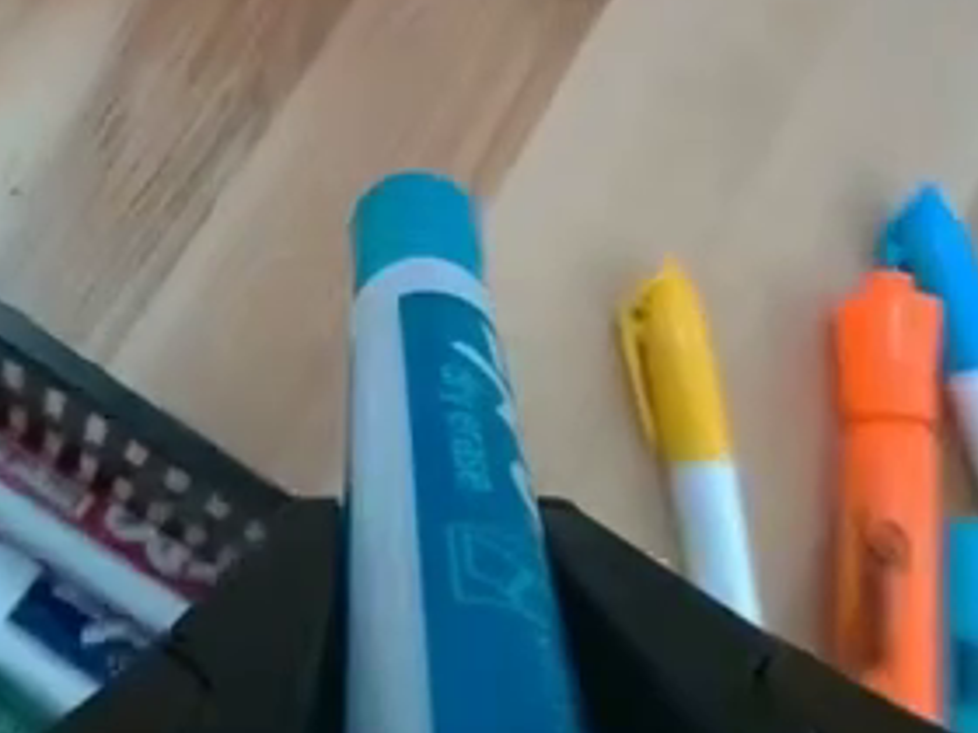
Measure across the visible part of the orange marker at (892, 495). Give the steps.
Physical span: about 1.7 cm
Endpoints: (843, 495), (937, 495)
Span in the image = 937 - 843 = 94 px
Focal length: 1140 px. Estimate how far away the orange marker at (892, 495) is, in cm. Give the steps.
Distance from the camera = focal length * physical span / span in the image = 1140 * 1.7 / 94 = 20.6 cm
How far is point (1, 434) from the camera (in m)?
0.180
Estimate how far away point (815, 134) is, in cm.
23.4
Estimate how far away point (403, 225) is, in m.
0.133
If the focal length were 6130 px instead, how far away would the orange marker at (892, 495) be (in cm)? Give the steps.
Distance from the camera = focal length * physical span / span in the image = 6130 * 1.7 / 94 = 110.9 cm
